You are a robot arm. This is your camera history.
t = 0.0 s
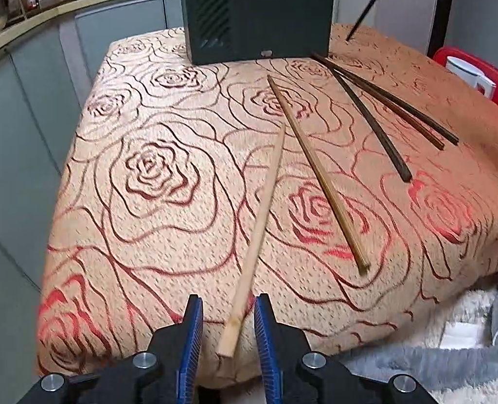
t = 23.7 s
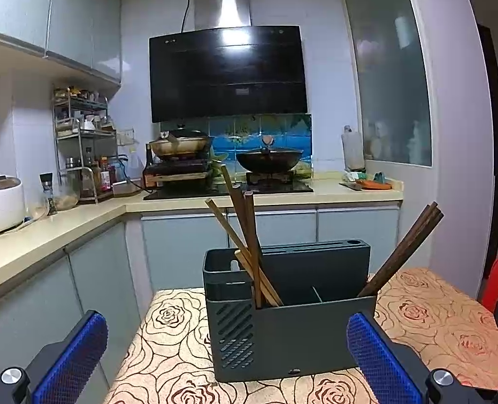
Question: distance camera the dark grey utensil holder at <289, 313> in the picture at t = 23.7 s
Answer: It's roughly 32.4cm from the lens.

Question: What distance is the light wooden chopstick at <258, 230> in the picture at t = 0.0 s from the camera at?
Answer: The light wooden chopstick at <258, 230> in the picture at t = 0.0 s sits about 17.5cm away.

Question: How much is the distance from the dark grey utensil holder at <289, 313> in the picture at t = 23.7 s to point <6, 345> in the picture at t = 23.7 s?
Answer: About 61.9cm.

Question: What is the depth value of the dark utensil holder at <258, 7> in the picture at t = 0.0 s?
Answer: Its depth is about 33.8cm.

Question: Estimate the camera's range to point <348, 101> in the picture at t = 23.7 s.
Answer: 165.8cm, roughly.

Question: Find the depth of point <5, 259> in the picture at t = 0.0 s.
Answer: About 51.8cm.

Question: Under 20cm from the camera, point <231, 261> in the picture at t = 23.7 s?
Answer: no

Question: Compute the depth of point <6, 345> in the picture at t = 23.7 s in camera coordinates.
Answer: Roughly 44.2cm from the viewpoint.

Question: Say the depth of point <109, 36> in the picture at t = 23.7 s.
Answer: Approximately 143.4cm.

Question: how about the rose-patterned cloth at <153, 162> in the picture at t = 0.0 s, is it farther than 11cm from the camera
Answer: yes

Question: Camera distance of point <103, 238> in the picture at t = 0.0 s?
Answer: That's 16.8cm.

